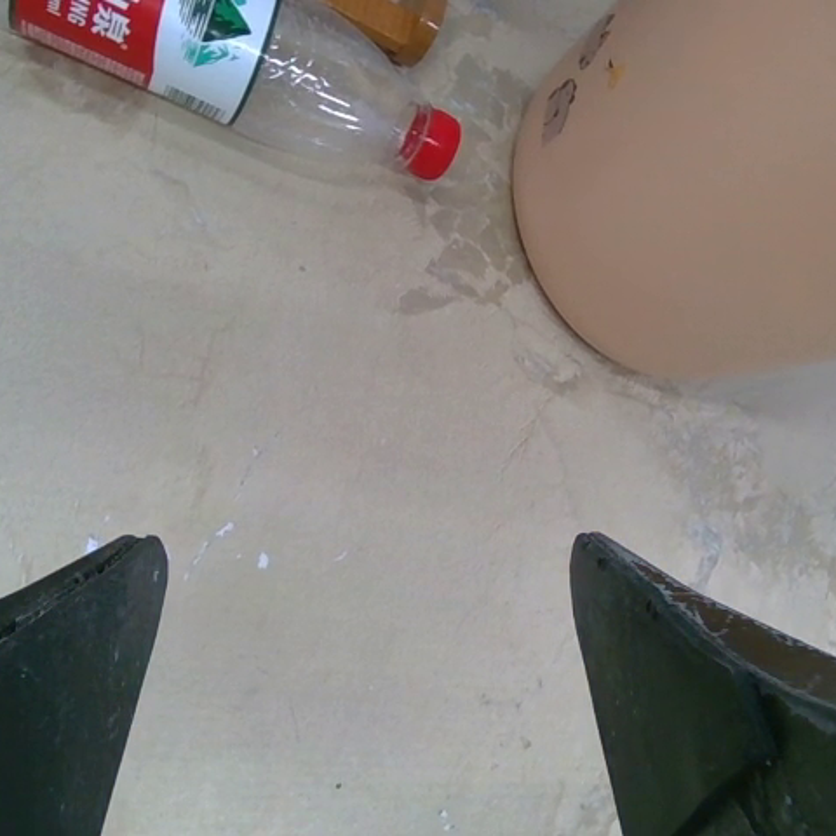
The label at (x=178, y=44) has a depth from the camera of 0.29 m.
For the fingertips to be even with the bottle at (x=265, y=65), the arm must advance 0.23 m.
